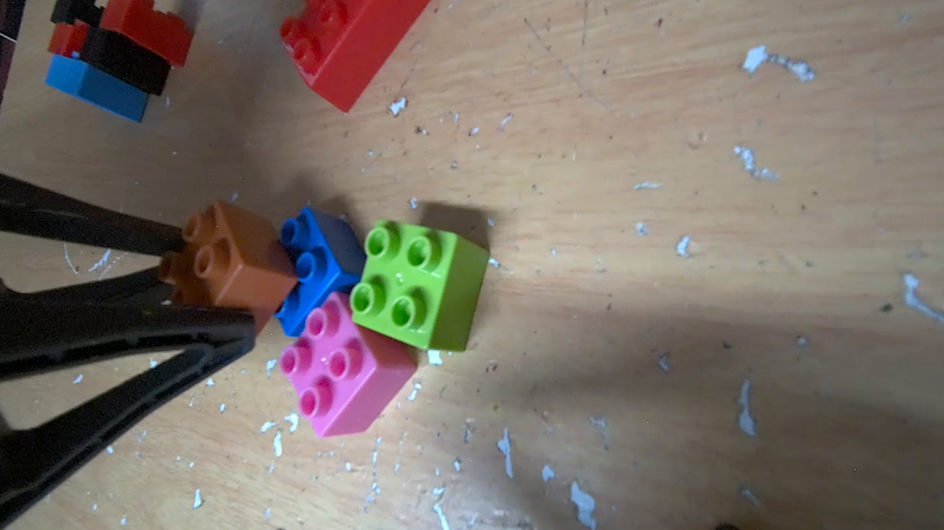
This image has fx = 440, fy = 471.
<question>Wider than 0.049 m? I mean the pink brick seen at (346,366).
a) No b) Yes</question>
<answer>a</answer>
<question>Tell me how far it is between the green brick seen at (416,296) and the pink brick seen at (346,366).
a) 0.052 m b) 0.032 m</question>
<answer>b</answer>
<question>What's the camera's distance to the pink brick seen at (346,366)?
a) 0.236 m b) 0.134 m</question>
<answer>b</answer>
